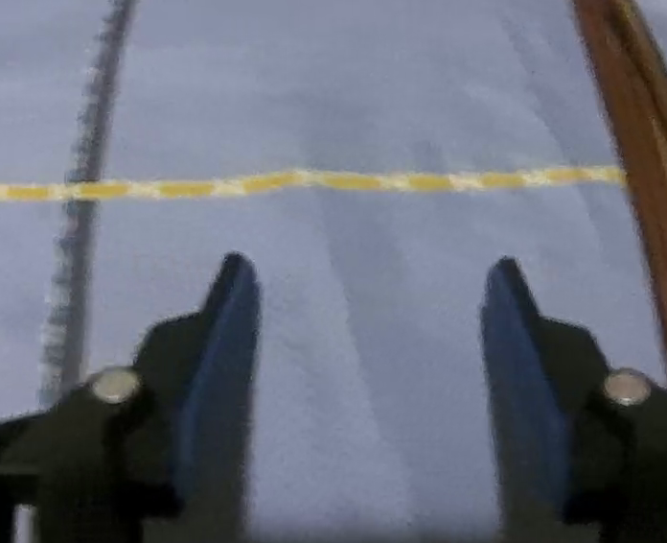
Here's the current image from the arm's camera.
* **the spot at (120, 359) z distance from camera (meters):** 0.12
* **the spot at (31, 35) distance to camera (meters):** 0.15
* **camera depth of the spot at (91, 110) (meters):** 0.14
